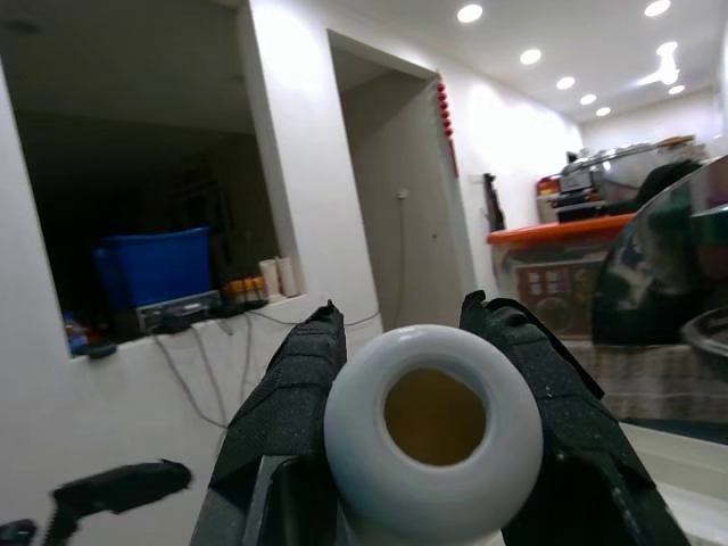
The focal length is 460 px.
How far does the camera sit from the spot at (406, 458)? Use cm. Approx. 6.0 cm
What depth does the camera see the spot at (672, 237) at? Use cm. Approx. 89.4 cm
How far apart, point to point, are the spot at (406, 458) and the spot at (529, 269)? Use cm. Approx. 102.0 cm
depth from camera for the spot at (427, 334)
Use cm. Approx. 6.8 cm
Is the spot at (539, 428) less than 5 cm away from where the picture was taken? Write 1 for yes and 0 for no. 0
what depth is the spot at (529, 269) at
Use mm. Approx. 1015 mm
